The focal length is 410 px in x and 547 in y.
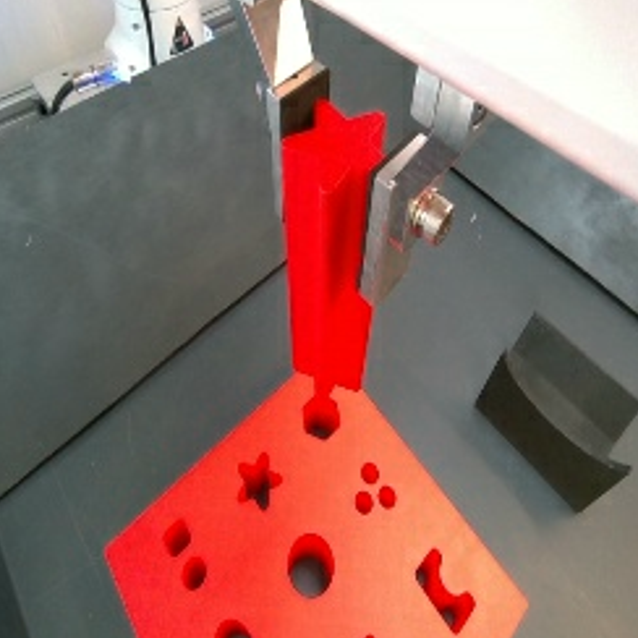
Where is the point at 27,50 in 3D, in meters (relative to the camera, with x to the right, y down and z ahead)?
(-0.461, -0.319, 0.633)

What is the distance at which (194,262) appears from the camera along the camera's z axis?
451mm

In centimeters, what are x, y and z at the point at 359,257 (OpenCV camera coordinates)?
(1.3, -1.5, 13.8)

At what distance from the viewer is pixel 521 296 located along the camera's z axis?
20.29 inches

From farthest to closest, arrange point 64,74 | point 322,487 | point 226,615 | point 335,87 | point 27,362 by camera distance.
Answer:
point 64,74 > point 335,87 > point 27,362 > point 322,487 > point 226,615

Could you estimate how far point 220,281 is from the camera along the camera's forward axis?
46.9 centimetres

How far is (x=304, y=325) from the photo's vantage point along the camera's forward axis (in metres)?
0.161

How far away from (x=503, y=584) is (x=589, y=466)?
120 mm

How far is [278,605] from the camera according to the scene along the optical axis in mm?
297

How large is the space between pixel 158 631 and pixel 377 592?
0.159 metres

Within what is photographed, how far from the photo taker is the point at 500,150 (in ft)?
1.841

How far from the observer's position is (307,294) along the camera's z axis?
14.9cm

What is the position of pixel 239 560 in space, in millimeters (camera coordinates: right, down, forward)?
(-61, 138, 310)

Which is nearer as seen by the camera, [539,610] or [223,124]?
[539,610]

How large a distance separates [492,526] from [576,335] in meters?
0.223

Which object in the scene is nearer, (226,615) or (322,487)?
(226,615)

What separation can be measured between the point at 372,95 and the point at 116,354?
0.413 m

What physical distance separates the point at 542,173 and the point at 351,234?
497 millimetres

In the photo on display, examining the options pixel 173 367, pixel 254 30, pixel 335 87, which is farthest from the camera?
pixel 335 87

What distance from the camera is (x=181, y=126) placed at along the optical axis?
1.422 feet

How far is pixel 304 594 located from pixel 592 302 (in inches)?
17.28

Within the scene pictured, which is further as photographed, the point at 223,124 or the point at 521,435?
the point at 223,124

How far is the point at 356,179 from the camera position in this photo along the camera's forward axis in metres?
0.122
